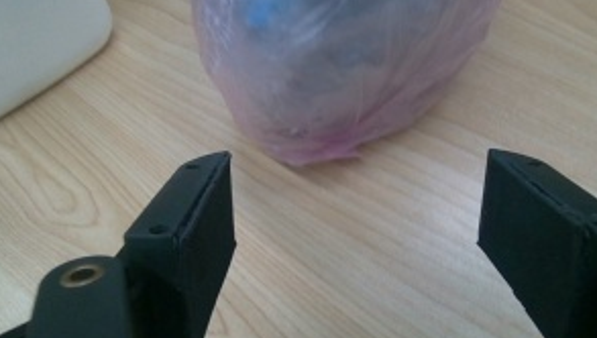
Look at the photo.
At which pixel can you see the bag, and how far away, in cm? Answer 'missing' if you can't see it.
349,23, 14.6 centimeters
